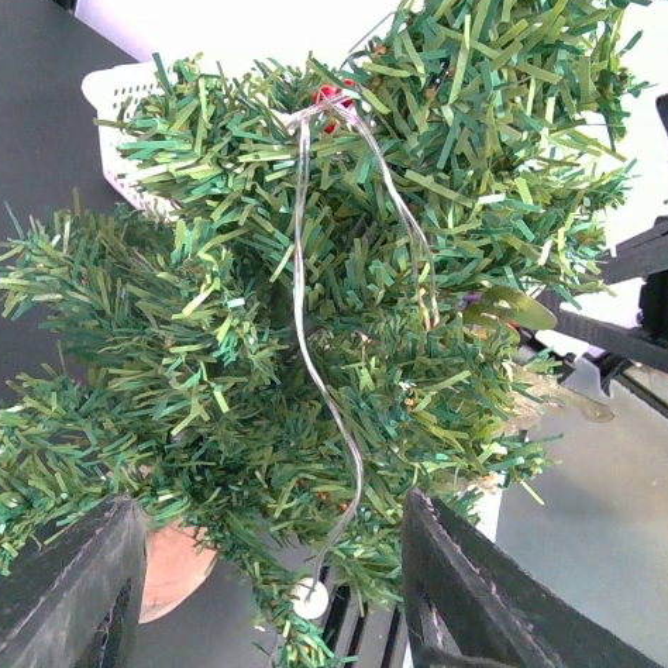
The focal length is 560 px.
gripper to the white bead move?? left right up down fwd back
0.5 in to the right, 4.8 in down, 3.3 in forward
